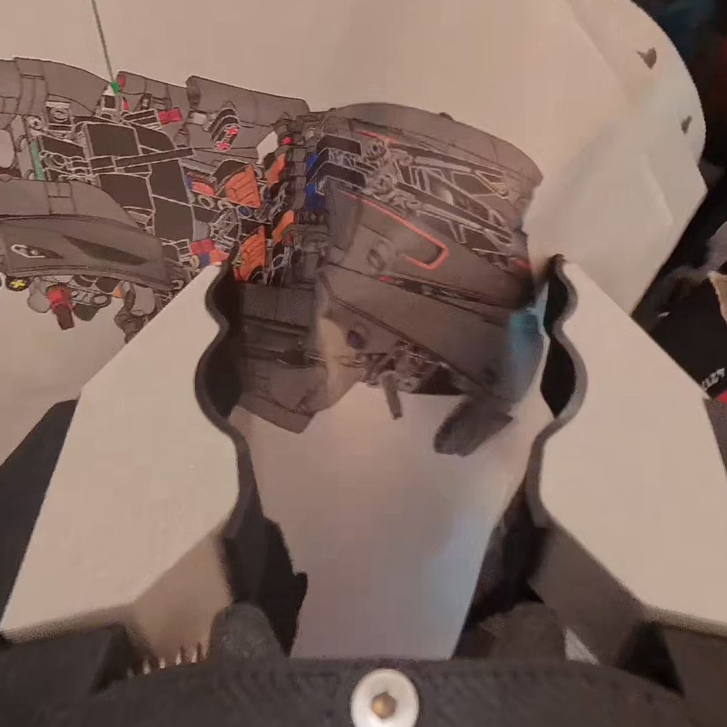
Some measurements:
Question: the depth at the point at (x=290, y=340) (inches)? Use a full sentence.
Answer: Relative to the camera, the point at (x=290, y=340) sits at a depth of 5.5 inches.

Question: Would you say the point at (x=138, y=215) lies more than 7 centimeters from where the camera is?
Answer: yes

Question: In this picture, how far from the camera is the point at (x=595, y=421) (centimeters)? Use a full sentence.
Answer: The point at (x=595, y=421) is at a depth of 8.4 centimeters.

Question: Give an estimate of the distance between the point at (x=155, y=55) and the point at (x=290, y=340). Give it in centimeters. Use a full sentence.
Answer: A straight line from the point at (x=155, y=55) to the point at (x=290, y=340) would be 8.1 centimeters long.

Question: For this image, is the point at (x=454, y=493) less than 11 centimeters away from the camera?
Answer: no

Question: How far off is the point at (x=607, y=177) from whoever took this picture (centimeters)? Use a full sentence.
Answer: The point at (x=607, y=177) lies at roughly 13.7 centimeters from the camera.

